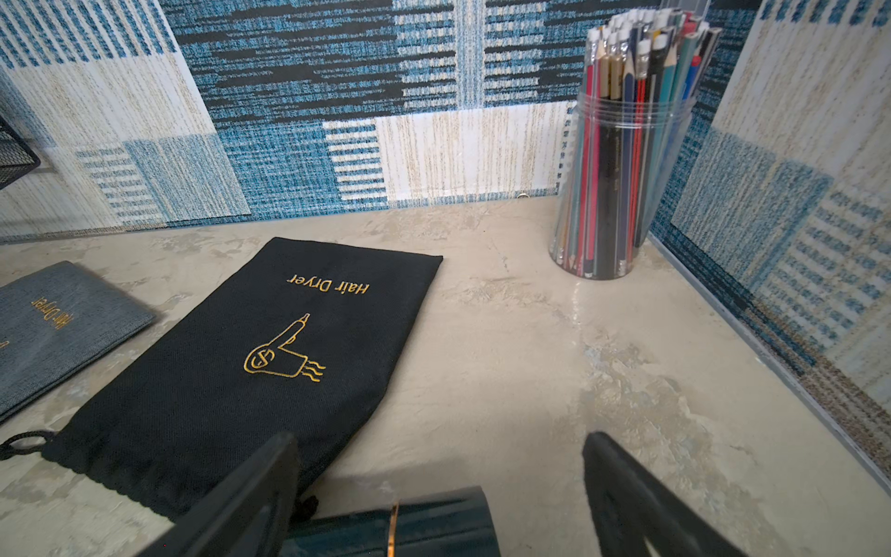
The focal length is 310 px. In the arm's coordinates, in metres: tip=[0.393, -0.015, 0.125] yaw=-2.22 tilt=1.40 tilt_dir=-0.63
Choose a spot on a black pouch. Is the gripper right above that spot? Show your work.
Black pouch: pixel (250, 366)
Going straight down, the gripper lands at: (451, 527)
Gap right in the picture ≈ -0.167 m
Gap up in the picture ≈ 0.118 m
Picture right, in the arm's axes = (cos(yaw), sin(yaw)) = (cos(-2.22), sin(-2.22)) = (-0.605, -0.797)
Picture up, in the arm's axes = (-sin(yaw), cos(yaw)) = (0.797, -0.605)
Move = gap right × picture right + gap up × picture up = -0.167 × (-0.605, -0.797) + 0.118 × (0.797, -0.605) = (0.195, 0.062) m
Target = tip + move = (0.393, -0.015) + (0.195, 0.062) = (0.588, 0.047) m
Distance to move = √(0.195² + 0.062²) = 0.205 m
Lined up (within 0.02 m)? 0.205 ≥ 0.02, so no
